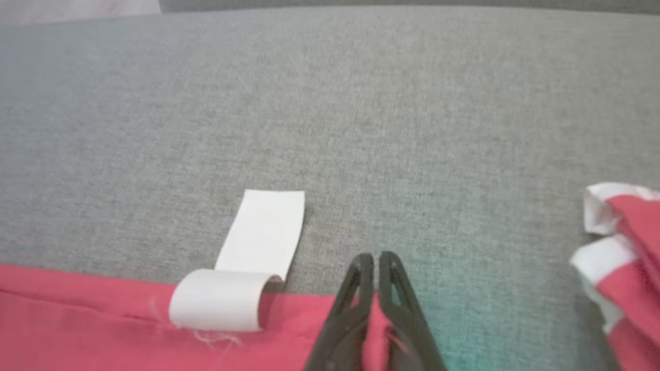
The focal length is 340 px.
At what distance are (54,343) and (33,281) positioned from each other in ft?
0.08

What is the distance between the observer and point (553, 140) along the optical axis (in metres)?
0.12

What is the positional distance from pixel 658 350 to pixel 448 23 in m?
0.18

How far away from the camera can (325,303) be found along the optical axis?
3.95 inches

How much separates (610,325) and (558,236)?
1.46 inches

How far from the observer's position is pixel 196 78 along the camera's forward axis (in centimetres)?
18.3

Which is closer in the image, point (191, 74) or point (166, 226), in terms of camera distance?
point (166, 226)

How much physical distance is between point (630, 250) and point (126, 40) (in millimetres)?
265

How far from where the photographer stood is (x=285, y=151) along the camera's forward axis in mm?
143

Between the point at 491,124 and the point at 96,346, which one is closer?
the point at 96,346

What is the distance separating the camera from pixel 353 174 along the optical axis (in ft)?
0.43

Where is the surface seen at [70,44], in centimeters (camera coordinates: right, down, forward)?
(-15.9, -8.6, 23.5)

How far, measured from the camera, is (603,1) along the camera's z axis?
0.26 m

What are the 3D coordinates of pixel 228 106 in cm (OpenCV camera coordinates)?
(-4.5, -3.5, 16.5)

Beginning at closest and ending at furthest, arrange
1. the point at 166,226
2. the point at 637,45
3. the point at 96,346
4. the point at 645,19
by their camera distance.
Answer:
the point at 96,346 → the point at 166,226 → the point at 637,45 → the point at 645,19

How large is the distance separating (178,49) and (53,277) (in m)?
0.14

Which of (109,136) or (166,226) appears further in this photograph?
(109,136)

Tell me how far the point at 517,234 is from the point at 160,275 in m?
0.12

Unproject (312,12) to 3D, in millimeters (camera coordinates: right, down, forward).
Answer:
(-9, -103, 221)

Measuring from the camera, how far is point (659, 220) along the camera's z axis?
7.1cm

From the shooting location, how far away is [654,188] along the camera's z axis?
4.16 inches

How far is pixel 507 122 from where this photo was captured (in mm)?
133

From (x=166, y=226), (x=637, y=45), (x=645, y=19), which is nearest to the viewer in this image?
(x=166, y=226)
